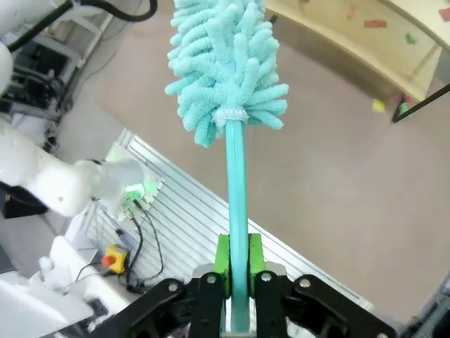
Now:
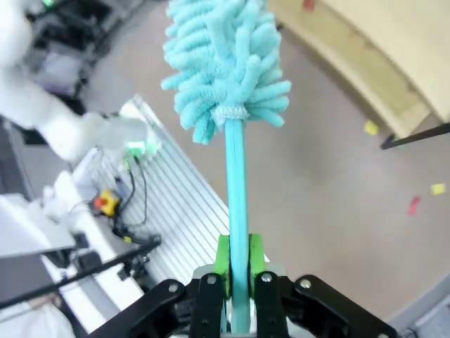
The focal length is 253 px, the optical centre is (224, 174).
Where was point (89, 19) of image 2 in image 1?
[47, 73]
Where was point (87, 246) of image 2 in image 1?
[105, 312]
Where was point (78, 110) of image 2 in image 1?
hidden
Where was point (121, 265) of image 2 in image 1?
hidden
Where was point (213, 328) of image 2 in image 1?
on the gripper
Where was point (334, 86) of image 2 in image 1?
[334, 75]
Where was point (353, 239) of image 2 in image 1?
[393, 217]
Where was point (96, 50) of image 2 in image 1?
[59, 106]
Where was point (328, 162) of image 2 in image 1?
[350, 149]
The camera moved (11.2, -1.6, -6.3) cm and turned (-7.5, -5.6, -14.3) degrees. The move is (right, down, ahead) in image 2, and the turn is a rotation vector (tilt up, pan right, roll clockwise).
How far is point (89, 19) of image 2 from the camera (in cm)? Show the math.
In image 1: (47, 73)
Lens distortion: too large to triangulate
Estimated depth ≈ 171.5 cm
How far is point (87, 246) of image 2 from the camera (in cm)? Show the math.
In image 1: (105, 312)
Lens distortion: too large to triangulate
Estimated depth ≈ 92.2 cm
